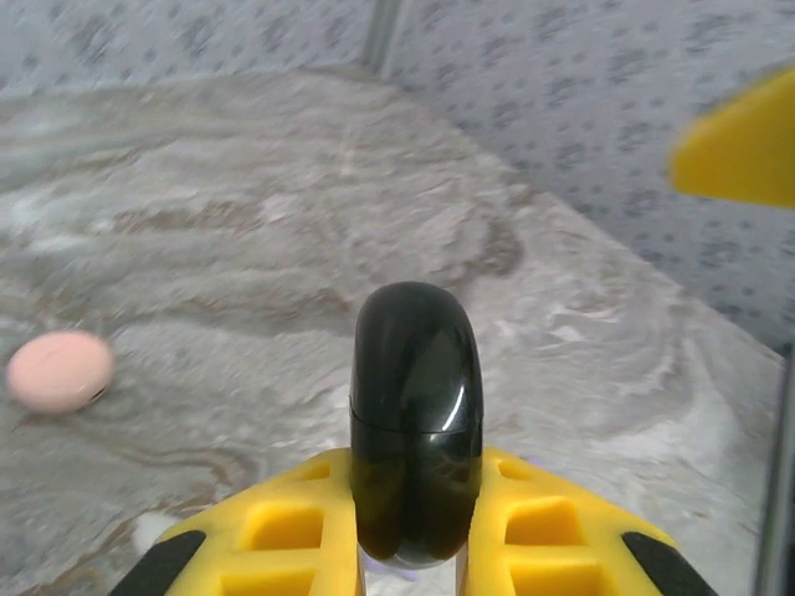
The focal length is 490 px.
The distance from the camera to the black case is 0.067 metres.
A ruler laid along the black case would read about 0.043 metres.
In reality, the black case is 0.019 metres wide.
